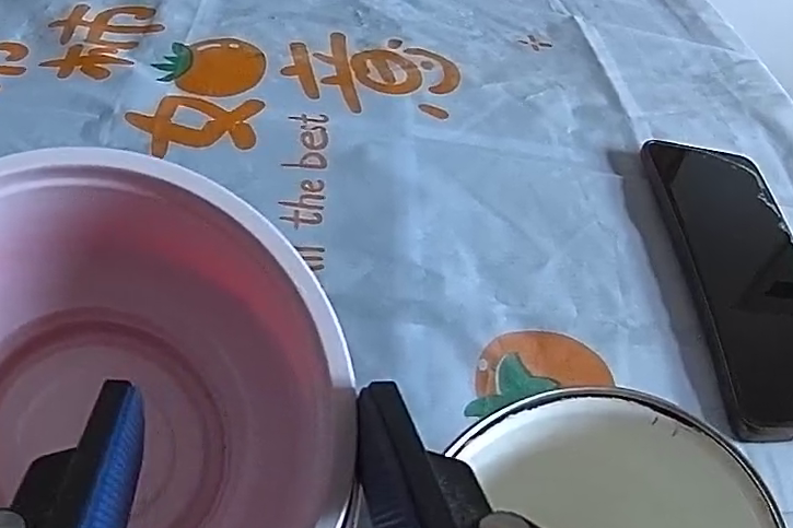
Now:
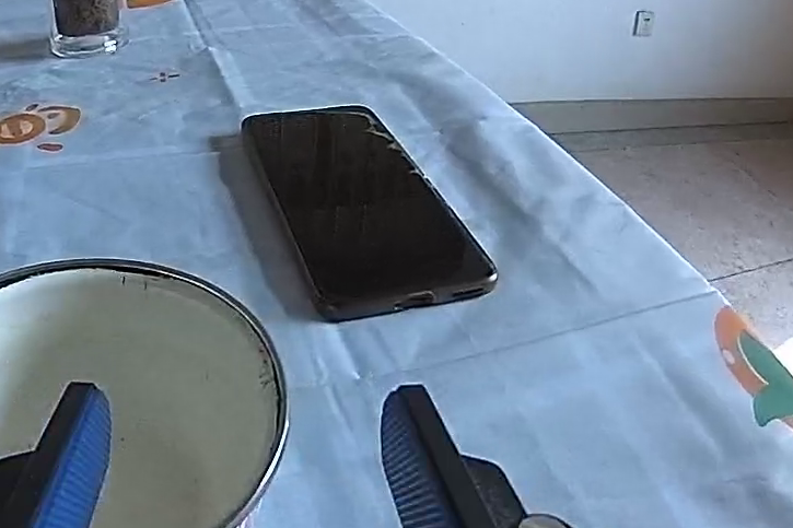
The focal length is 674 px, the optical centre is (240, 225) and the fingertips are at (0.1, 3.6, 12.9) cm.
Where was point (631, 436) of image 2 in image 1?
out of view
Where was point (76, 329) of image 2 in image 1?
[585, 454]
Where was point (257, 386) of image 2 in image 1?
out of view
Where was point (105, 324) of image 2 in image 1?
[612, 454]
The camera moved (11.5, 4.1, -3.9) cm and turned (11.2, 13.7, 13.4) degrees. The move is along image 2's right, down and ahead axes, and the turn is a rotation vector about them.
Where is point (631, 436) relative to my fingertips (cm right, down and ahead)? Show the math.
In image 1: out of view, so can't triangulate
Depth by eye ≈ 18.6 cm
Right of the camera ≈ 12.8 cm
Down from the camera ≈ 6.9 cm
Offset = (right, down, depth) − fingertips = (12.8, 6.9, 18.6) − (0.1, 3.6, 12.9) = (12.7, 3.3, 5.7) cm
Would closing now pinch that exact spot? no
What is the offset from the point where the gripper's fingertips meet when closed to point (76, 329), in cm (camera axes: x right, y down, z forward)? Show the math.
In image 1: (585, 454)
Lens distortion: too large to triangulate
Depth by eye ≈ 19.3 cm
Right of the camera ≈ -4.9 cm
Down from the camera ≈ 3.1 cm
Offset = (right, down, depth) − fingertips = (-4.9, 3.1, 19.3) − (0.1, 3.6, 12.9) = (-5.0, -0.5, 6.4) cm
Would closing now pinch that exact spot? no
